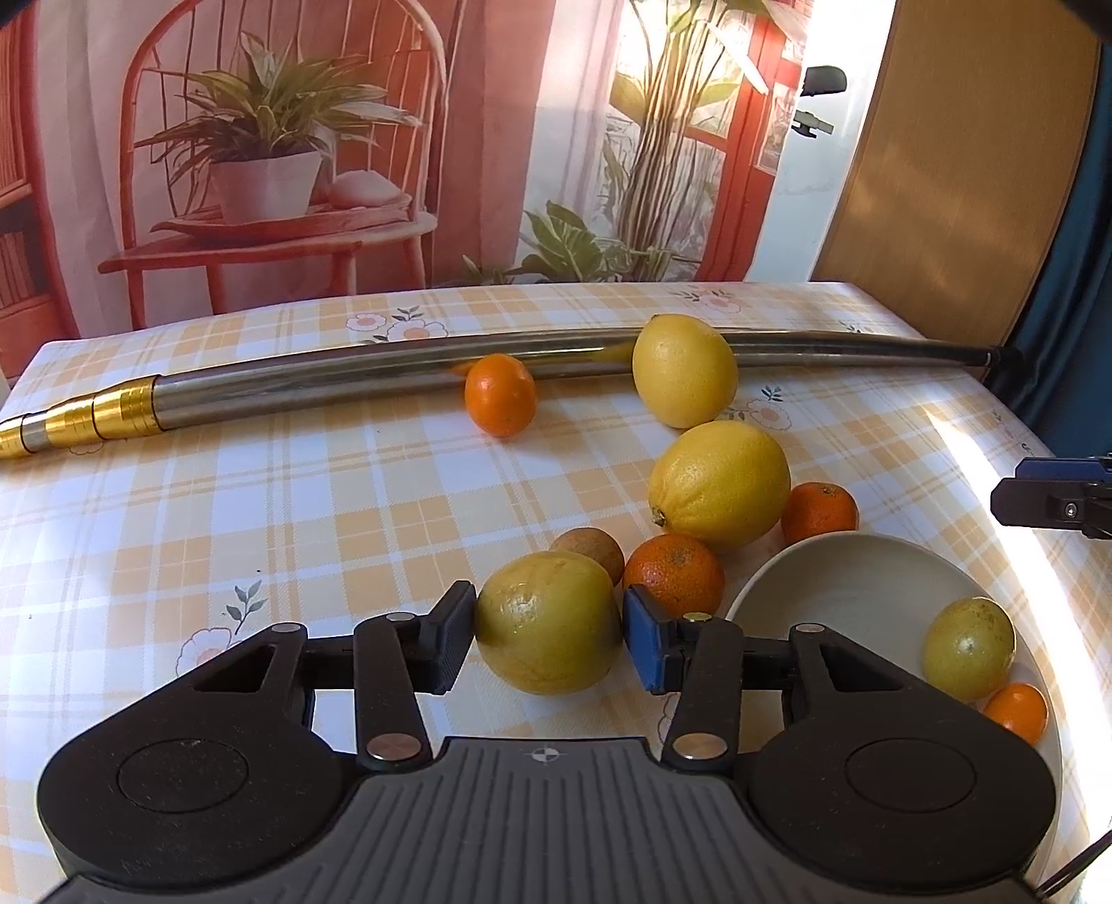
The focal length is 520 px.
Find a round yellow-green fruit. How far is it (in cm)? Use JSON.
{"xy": [548, 612], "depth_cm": 13.2}
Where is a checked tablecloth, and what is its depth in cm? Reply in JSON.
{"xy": [279, 528], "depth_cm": 19.5}
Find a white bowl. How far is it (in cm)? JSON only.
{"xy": [855, 598], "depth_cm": 19.9}
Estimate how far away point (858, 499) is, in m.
0.262
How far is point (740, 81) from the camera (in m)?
0.533
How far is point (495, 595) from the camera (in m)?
0.139
